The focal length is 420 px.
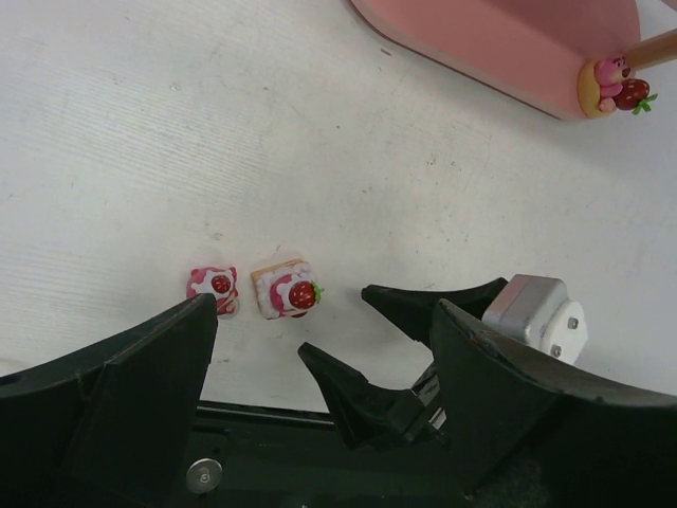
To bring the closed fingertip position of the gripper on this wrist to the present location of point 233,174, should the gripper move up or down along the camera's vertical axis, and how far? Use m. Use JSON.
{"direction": "up", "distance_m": 0.087}

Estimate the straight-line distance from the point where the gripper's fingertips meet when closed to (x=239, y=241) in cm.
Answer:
21.7

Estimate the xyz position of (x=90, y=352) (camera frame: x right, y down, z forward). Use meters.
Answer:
(-0.054, 0.021, 0.091)

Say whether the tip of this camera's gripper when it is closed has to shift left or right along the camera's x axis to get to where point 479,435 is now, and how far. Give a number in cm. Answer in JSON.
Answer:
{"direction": "right", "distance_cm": 3.9}

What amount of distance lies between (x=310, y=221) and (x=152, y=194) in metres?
0.131

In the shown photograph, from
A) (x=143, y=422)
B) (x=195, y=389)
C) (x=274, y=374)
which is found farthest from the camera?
(x=274, y=374)

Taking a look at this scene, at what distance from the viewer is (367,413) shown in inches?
9.57

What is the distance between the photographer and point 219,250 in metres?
0.344

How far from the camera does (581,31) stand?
441 millimetres

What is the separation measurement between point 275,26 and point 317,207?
15.5 cm

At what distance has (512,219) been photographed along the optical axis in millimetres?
466

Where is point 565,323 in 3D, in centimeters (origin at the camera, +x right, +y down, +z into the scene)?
(10.0, 2.8, 18.0)

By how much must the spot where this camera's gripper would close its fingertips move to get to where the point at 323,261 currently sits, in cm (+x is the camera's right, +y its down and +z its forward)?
(-0.7, -1.4, 23.2)

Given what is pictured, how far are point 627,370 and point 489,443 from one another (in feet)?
2.047

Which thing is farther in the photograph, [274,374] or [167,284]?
[274,374]

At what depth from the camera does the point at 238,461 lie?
0.367m

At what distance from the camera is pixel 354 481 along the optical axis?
41.6 centimetres

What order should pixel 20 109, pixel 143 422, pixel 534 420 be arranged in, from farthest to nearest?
1. pixel 20 109
2. pixel 143 422
3. pixel 534 420

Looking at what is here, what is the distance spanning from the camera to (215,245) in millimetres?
342

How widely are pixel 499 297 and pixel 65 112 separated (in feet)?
1.022

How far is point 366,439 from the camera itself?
258mm

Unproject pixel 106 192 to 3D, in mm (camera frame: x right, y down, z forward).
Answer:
(-171, -50, 307)

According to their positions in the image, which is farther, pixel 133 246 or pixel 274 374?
pixel 274 374

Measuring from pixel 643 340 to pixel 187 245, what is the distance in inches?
24.58

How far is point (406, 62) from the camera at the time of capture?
395mm

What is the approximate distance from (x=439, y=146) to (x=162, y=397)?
37.8cm

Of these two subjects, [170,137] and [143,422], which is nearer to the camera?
[143,422]
